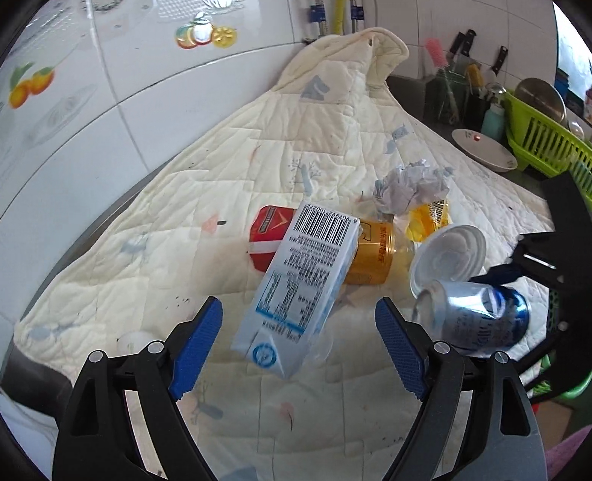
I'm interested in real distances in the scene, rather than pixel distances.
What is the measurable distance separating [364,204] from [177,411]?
319 millimetres

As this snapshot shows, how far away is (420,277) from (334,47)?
362mm

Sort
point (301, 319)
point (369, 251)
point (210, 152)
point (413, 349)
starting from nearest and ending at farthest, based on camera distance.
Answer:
point (413, 349) < point (301, 319) < point (369, 251) < point (210, 152)

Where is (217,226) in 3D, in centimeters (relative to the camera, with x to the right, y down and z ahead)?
(-10.5, -1.8, 29.7)

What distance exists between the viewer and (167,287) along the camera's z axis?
0.259 m

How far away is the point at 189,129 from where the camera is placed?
267 millimetres

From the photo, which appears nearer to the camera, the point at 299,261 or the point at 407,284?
the point at 299,261

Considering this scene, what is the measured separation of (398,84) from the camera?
0.496 m

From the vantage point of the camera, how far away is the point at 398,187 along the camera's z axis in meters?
0.243

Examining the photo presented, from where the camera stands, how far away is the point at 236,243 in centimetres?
29.1

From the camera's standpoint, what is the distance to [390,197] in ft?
0.837

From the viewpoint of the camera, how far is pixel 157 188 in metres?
0.233

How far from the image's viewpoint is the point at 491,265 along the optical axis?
0.720ft

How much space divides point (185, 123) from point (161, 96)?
5.5 cm

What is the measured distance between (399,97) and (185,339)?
71.3 cm

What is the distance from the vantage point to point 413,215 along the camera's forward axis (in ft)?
0.822

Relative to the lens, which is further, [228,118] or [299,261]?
[228,118]

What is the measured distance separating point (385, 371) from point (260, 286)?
0.145 metres

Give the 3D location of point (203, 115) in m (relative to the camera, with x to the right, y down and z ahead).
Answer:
(-0.131, -0.174, 0.273)

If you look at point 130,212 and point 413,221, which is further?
point 413,221

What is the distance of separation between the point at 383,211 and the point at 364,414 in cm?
22.5

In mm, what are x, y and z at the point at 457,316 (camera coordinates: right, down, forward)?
(114, 54, 130)

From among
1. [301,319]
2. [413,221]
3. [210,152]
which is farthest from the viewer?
[210,152]
